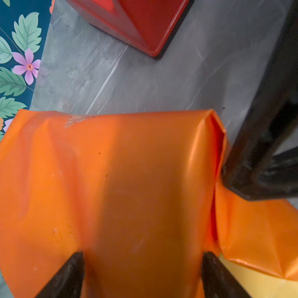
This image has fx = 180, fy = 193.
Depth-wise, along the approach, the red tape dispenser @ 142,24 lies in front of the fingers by 11 cm.
